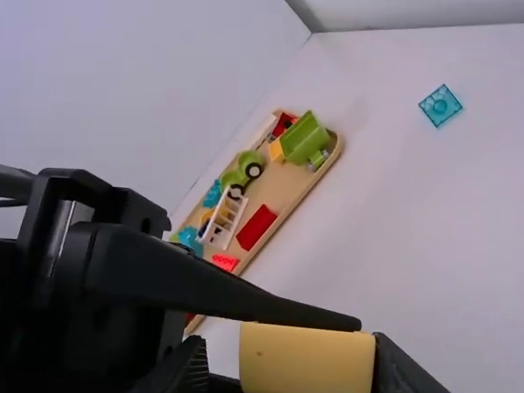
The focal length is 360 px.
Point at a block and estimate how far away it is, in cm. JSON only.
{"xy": [441, 105], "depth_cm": 37.8}
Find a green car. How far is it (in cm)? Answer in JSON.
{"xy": [251, 161], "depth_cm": 61.2}
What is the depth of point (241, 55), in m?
0.757
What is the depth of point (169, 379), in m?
0.069
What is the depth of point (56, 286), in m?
0.097
